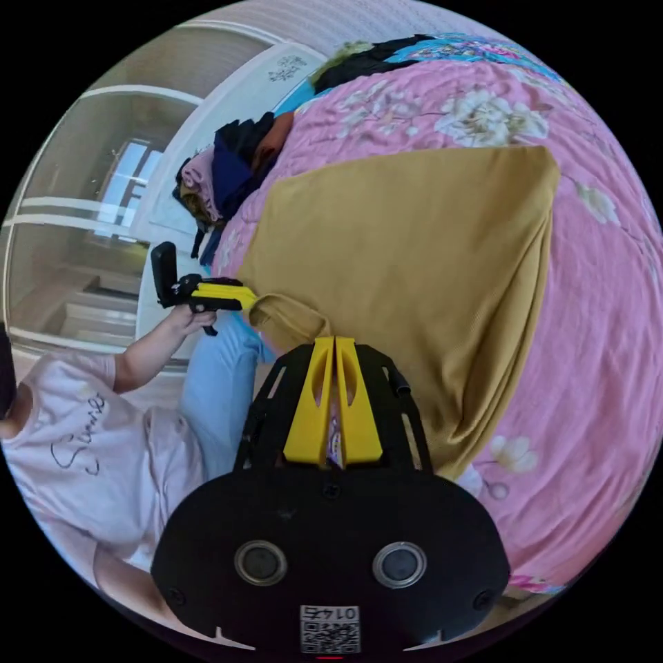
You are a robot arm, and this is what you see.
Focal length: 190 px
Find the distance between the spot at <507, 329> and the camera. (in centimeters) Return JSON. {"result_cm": 9.3}
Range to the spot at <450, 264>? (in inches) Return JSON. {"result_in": 5.2}
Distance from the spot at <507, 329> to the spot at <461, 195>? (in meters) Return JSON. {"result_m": 0.126}
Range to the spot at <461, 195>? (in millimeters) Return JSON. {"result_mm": 122}
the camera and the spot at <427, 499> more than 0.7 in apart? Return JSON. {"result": true}
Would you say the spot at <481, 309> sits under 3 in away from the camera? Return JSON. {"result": false}
